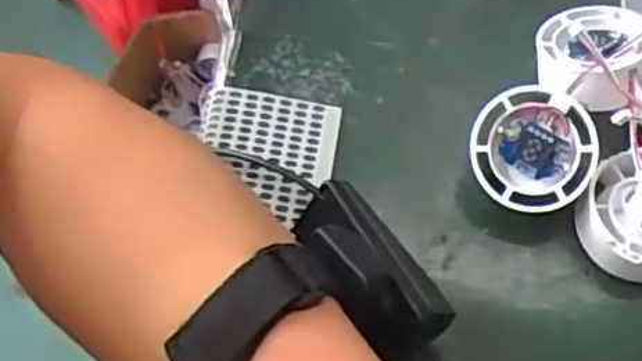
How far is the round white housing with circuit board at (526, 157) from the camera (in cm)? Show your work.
Edge pixels: (468, 149), (599, 149)
True size ≈ 5.8 cm
Size in the image = 599 − 468 = 131 px
Focal length ≈ 830 px
Distance from the camera = focal length × true size ÷ size in the image = 830 × 5.8 ÷ 131 = 36.7 cm
